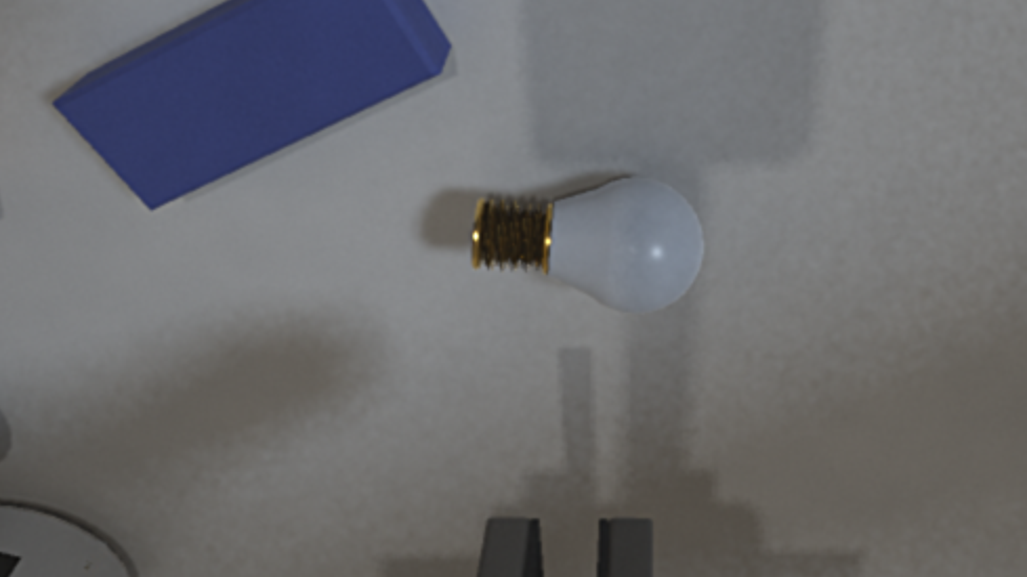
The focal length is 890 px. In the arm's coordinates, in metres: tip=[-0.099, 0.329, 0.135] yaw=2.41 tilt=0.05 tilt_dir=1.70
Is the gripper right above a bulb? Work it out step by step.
Bulb: pixel (601, 242)
Spot straight below the gripper: (581, 287)
Error right in the image ≈ 0.004 m
Error up in the image ≈ 0.012 m
Image right, in the arm's axes = (cos(yaw), sin(yaw)) = (cos(2.41), sin(2.41)) = (-0.744, 0.668)
Image up, in the arm's axes = (-sin(yaw), cos(yaw)) = (-0.668, -0.744)
Move = error right × image right + error up × image up = 0.004 × (-0.744, 0.668) + 0.012 × (-0.668, -0.744) = (-0.011, -0.006) m
Target = tip + move = (-0.099, 0.329) + (-0.011, -0.006) = (-0.110, 0.323) m
Length of the move = √((-0.011)² + (-0.006)²) = 0.013 m
Lined up (within 0.02 m)? 0.013 < 0.02, so yes
